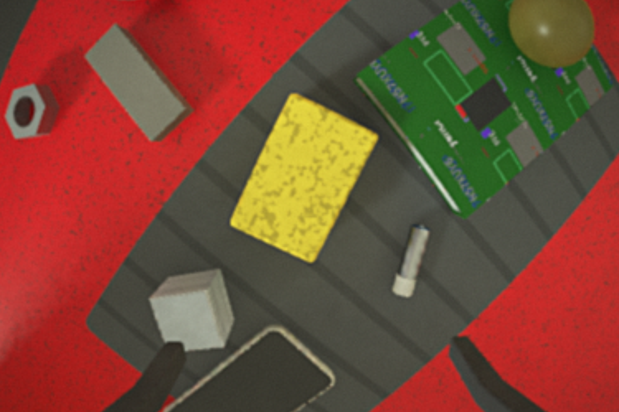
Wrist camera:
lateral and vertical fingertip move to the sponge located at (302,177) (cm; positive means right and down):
[-0.7, -5.4]
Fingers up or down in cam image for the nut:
up
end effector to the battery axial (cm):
12.3
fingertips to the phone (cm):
18.3
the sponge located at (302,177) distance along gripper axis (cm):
9.7
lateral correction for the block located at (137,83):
left
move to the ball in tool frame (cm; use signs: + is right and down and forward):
[13.1, -15.1, 6.4]
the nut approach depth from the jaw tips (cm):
12.4
